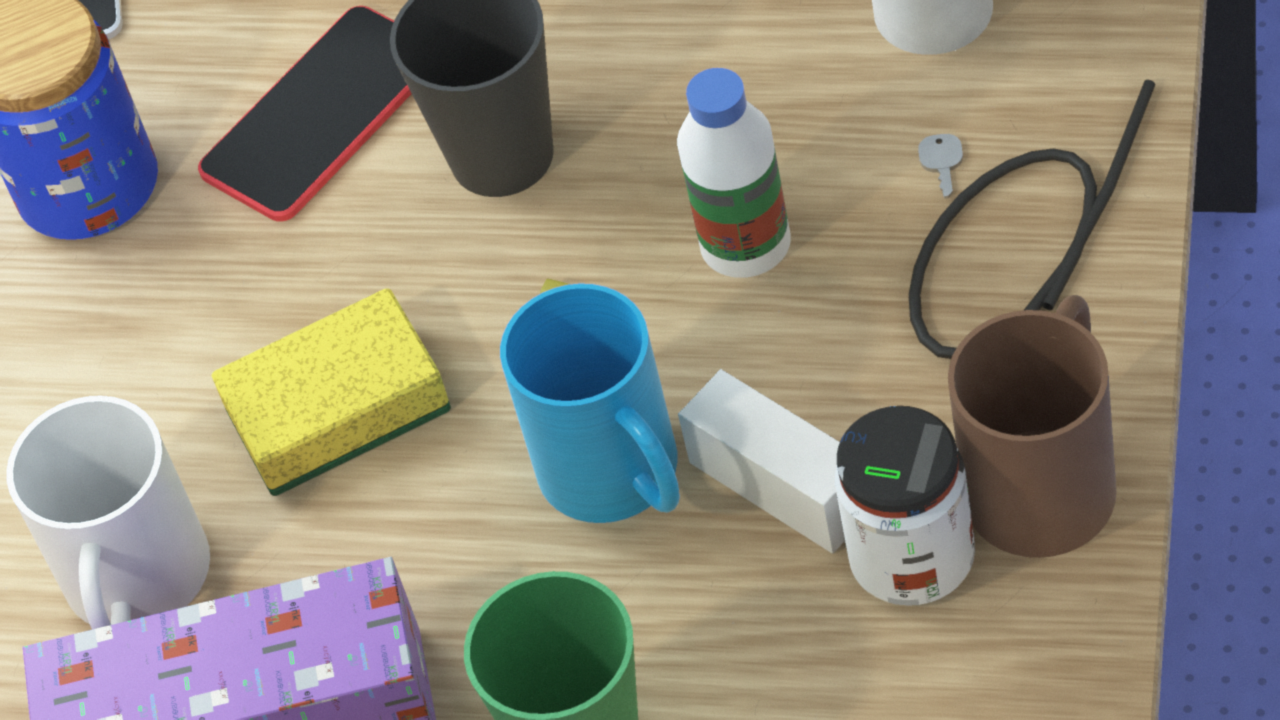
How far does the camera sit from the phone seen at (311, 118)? 2.02 m
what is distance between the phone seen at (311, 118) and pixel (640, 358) 0.35 m
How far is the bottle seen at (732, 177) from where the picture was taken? 1.85 m
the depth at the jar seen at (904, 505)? 1.71 m
